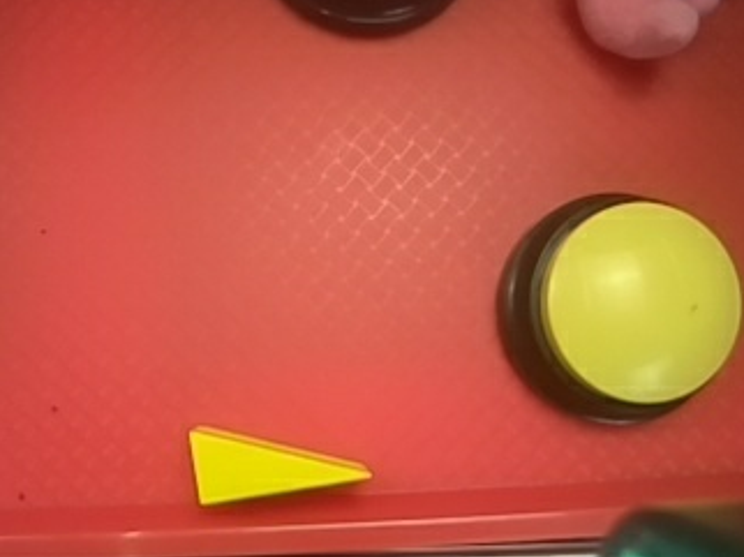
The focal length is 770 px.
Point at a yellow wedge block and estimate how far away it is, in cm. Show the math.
Location: (266, 465)
Edge pixels: (192, 466), (363, 466)
Span in the image = 363 - 192 = 171 px
Physical span ≈ 6.5 cm
Depth = focal length × physical span / span in the image = 770 × 6.5 / 171 = 29.3 cm
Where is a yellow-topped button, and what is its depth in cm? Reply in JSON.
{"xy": [629, 310], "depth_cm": 26.8}
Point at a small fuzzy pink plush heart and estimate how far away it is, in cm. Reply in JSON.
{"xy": [641, 1], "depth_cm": 28.1}
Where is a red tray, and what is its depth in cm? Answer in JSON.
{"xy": [72, 257], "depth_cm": 30.8}
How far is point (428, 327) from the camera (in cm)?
30.5
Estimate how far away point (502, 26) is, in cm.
31.4
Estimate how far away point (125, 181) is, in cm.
31.0
